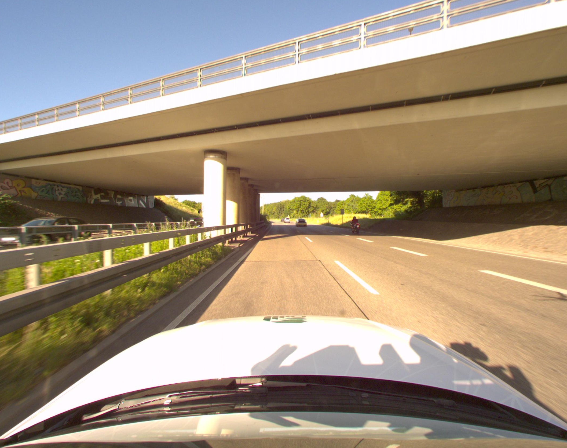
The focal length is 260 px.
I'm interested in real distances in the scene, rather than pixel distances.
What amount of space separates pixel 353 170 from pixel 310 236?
6.62 metres

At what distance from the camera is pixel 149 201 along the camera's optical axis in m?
54.2

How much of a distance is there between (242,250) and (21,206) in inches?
1050

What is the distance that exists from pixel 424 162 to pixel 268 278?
15.0 metres

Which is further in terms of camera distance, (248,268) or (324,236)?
(324,236)

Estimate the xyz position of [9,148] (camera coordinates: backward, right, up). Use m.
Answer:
(-18.80, -20.19, 5.46)

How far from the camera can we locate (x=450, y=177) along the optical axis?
22.4 meters

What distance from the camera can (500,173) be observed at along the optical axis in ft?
66.7

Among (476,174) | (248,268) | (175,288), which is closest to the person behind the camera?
(175,288)

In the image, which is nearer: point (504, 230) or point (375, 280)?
point (375, 280)

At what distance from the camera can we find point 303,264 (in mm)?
8766

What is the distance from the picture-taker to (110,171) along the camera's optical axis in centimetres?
2257

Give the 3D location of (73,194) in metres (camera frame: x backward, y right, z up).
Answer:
(-33.99, -27.78, 3.89)

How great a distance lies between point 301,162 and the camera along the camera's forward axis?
57.6 ft

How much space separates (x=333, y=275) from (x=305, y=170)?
14.7 m

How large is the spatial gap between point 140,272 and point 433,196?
4109 cm

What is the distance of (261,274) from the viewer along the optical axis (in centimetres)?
744

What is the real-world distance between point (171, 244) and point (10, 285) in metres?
4.98

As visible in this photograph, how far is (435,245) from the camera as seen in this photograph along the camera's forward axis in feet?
45.5

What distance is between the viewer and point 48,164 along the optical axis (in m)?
20.4

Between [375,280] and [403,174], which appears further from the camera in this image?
[403,174]

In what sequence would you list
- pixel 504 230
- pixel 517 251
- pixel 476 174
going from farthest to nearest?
1. pixel 476 174
2. pixel 504 230
3. pixel 517 251

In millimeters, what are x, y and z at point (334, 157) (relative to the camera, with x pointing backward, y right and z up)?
(-15846, 3129, 4022)
